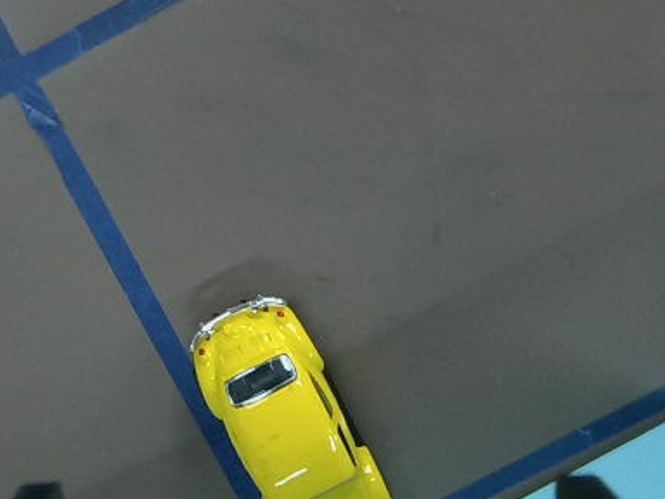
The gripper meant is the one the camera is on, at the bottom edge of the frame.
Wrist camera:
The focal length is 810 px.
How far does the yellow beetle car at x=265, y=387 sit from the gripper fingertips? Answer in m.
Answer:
approx. 0.130 metres
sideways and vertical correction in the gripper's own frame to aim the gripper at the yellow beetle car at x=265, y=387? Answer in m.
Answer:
left by 0.004 metres and down by 0.022 metres
